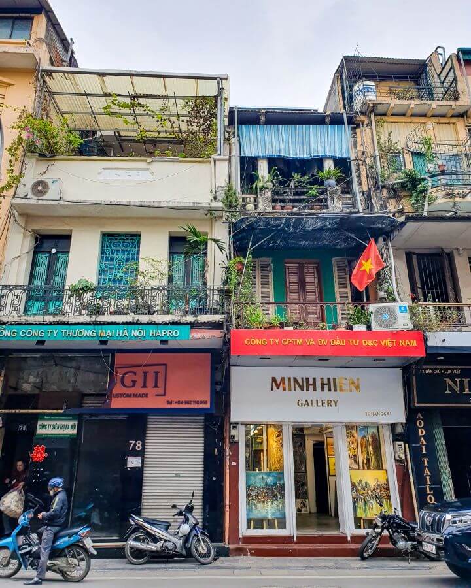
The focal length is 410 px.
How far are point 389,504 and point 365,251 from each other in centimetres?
679

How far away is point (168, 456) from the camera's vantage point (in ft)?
35.2

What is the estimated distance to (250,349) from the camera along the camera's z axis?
995cm

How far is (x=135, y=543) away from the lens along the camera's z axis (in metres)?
8.54

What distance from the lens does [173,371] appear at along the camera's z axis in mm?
11062

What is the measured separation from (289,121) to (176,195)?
4.79m

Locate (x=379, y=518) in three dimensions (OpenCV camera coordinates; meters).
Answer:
(3.22, 5.01, 9.17)

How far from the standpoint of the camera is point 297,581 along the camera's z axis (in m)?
7.55

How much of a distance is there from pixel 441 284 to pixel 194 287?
7.68 metres

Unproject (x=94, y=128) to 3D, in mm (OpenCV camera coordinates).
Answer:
(-4889, -5751, 14266)

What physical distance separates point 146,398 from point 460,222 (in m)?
9.99

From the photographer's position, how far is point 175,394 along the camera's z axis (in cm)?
1079

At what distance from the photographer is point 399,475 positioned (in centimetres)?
1099

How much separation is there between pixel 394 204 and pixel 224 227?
17.4 feet

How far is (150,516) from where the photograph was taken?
10.2 m

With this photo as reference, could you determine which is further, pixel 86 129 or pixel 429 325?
pixel 86 129

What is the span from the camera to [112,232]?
1220 cm

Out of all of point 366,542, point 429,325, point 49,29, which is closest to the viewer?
point 366,542

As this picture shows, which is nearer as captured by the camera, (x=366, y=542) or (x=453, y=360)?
(x=366, y=542)

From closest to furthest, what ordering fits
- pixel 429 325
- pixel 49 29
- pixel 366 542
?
pixel 366 542, pixel 429 325, pixel 49 29

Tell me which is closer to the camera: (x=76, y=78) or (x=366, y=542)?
(x=366, y=542)

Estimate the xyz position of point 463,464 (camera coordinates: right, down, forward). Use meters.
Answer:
(6.63, 4.98, 11.97)

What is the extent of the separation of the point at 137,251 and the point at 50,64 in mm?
6944
